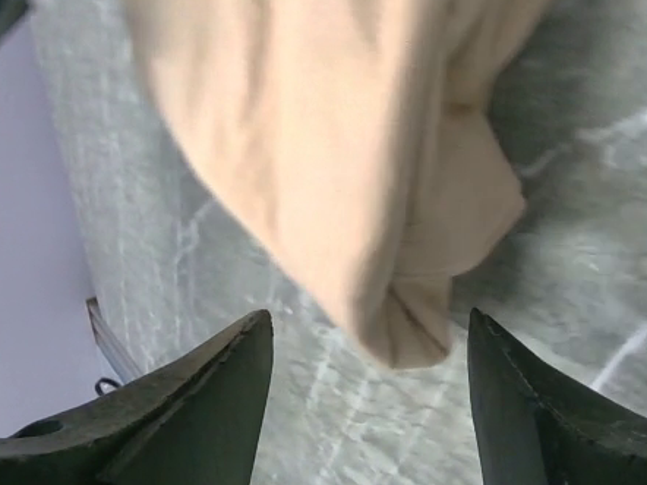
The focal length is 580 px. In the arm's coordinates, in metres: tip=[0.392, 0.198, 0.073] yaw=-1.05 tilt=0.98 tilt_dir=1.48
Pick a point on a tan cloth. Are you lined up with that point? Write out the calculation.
Tan cloth: at (322, 44)
Spot straight below the gripper: (508, 269)
Gap right in the picture: about -0.035 m
Gap up in the picture: about 0.067 m
Picture right, in the arm's axes = (cos(yaw), sin(yaw)) = (cos(-1.05), sin(-1.05)) = (0.498, -0.867)
Picture up, in the arm's axes = (-sin(yaw), cos(yaw)) = (0.867, 0.498)
Move = gap right * picture right + gap up * picture up = -0.035 * (0.498, -0.867) + 0.067 * (0.867, 0.498) = (0.041, 0.064) m
New position = tip + move = (0.392, 0.198) + (0.041, 0.064) = (0.433, 0.262) m
Distance to move = sqrt(0.041^2 + 0.064^2) = 0.076 m
Lined up (within 0.02 m)? 0.076 >= 0.02, so no
